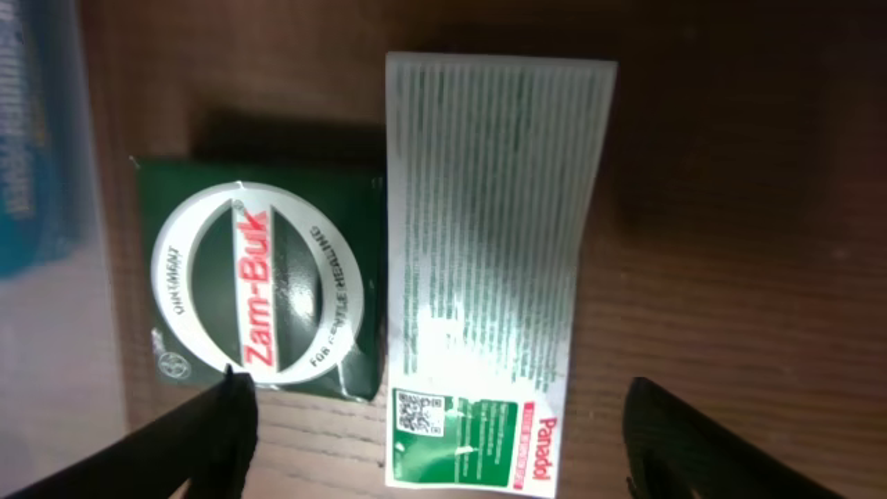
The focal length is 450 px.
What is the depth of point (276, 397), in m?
0.155
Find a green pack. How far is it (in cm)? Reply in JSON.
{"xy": [264, 234], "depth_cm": 11.1}
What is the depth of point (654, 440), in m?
0.083
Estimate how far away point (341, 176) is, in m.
0.107
